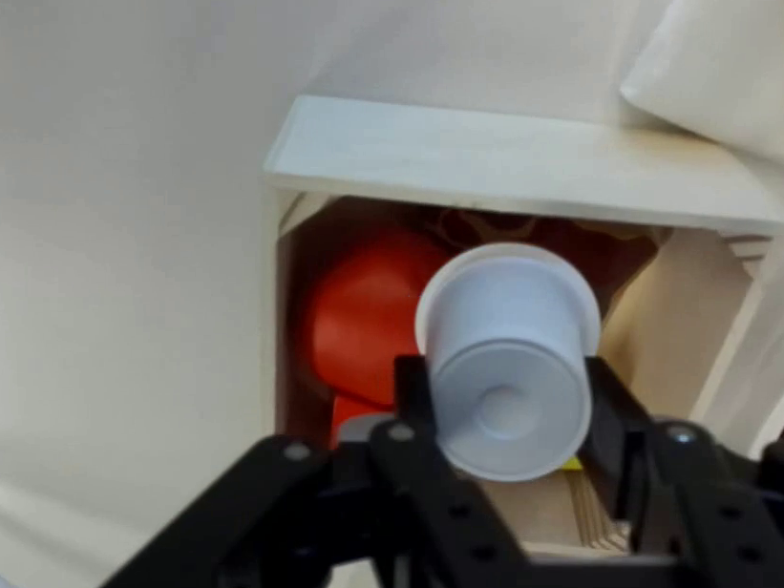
[request] Longest visible extent of the small white cup?
[reply] I'd put the small white cup at 6.1 centimeters.
[request] Would the small white cup go between two walls 1.6 centimeters apart? (yes/no)
[reply] No.
